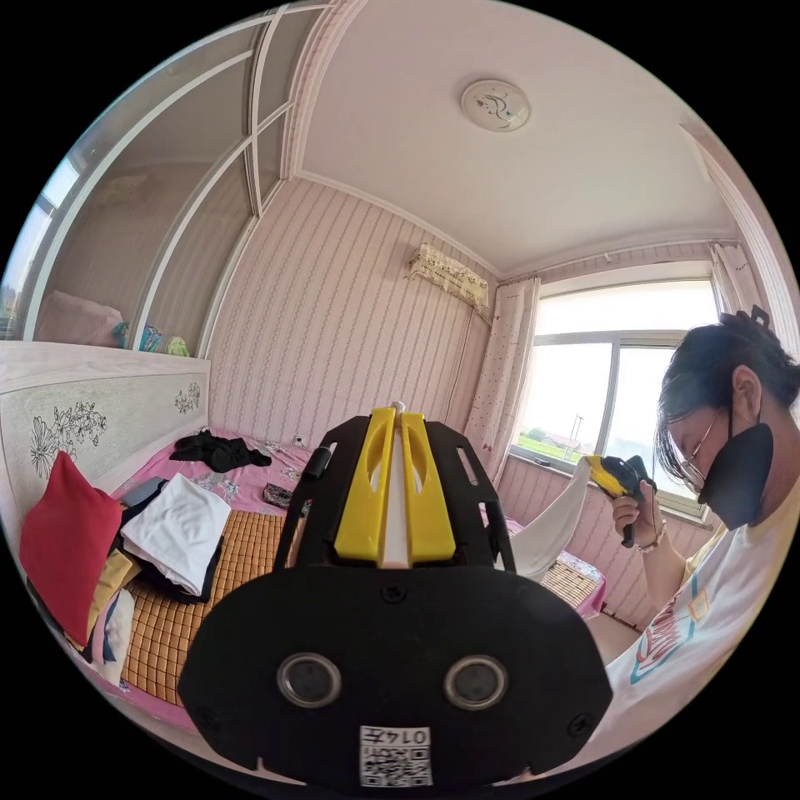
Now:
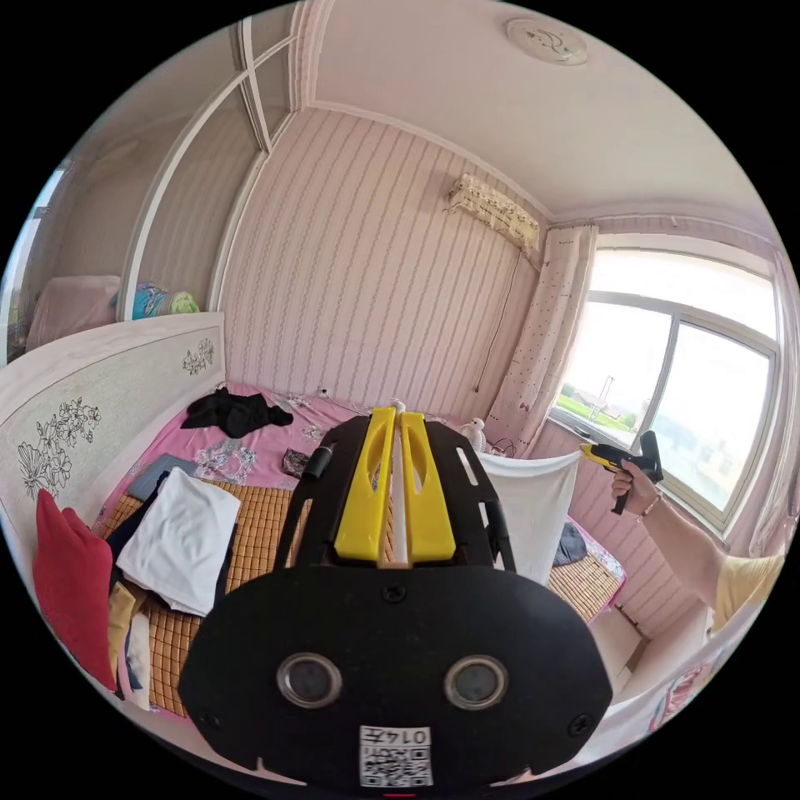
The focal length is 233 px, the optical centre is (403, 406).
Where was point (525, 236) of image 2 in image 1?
[475, 295]
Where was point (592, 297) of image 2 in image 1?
[538, 341]
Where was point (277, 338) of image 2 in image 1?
[258, 389]
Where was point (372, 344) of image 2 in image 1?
[343, 397]
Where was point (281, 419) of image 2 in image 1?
[260, 461]
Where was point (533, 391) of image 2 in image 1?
[493, 431]
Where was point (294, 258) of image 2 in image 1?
[276, 318]
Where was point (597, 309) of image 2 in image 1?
[543, 351]
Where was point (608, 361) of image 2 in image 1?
[558, 395]
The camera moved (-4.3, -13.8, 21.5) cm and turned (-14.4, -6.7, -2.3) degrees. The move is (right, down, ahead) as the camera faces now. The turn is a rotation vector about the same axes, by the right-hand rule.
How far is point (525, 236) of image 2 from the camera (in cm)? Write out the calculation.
Same point in image 1: (475, 295)
Lens distortion: too large to triangulate
Depth ≈ 183.1 cm
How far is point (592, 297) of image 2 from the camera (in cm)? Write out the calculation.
Same point in image 1: (538, 341)
Lens distortion: too large to triangulate
Depth ≈ 193.6 cm
